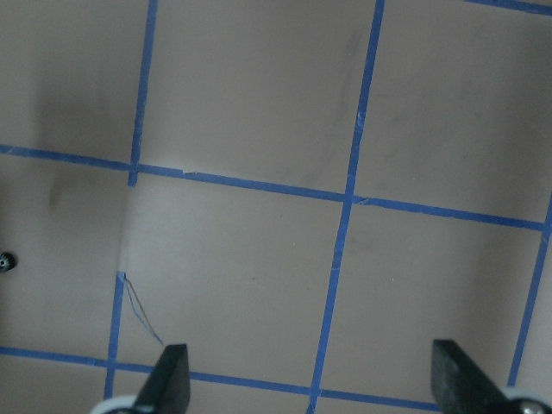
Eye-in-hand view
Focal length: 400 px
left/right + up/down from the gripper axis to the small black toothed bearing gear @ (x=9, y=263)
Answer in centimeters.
left by 31.9 cm, then down by 3.9 cm
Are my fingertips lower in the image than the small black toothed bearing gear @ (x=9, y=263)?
yes
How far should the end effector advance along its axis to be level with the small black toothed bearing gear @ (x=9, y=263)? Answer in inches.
11.5 in
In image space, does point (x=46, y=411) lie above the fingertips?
no
